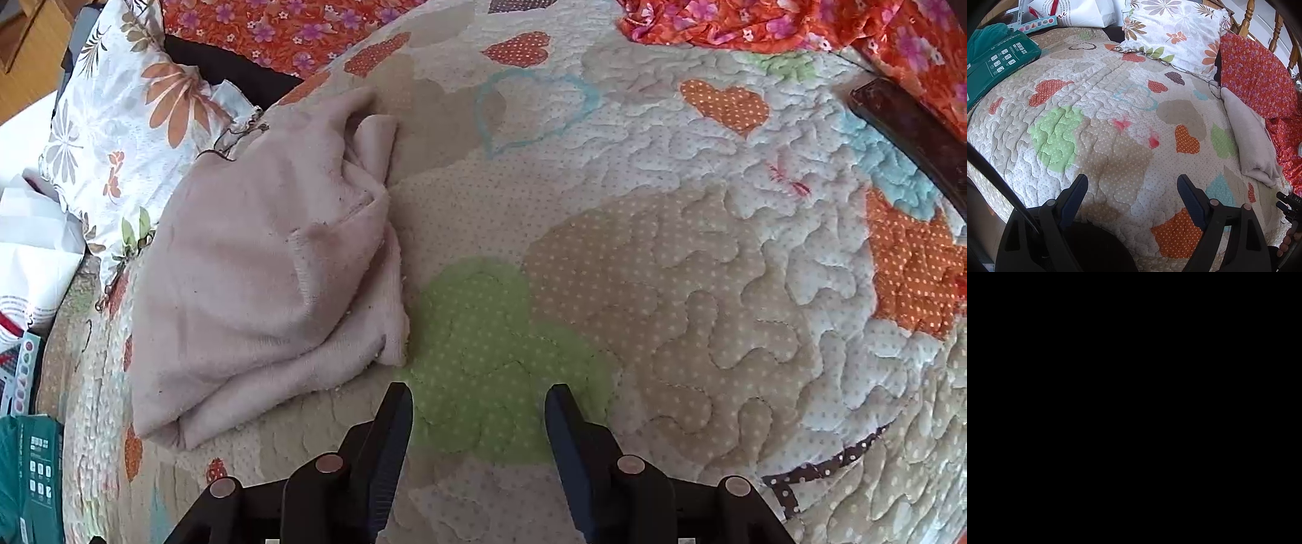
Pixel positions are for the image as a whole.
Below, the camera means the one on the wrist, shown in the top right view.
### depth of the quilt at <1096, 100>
8.1 inches

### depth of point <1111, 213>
4.7 inches

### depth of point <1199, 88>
14.2 inches

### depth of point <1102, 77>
10.2 inches

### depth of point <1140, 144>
6.7 inches

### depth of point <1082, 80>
9.1 inches

